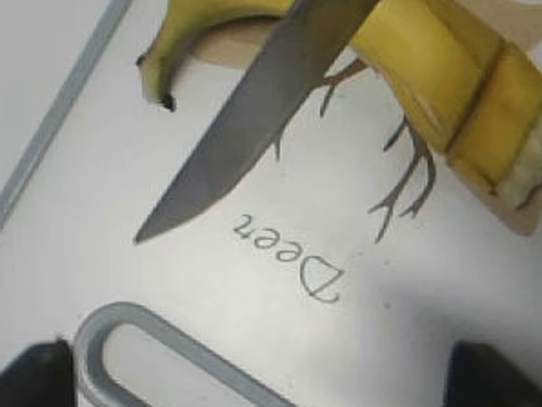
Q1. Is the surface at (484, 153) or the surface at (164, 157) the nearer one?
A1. The surface at (484, 153).

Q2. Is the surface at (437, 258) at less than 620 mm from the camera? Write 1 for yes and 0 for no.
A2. 1

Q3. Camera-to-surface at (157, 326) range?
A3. 335 mm.

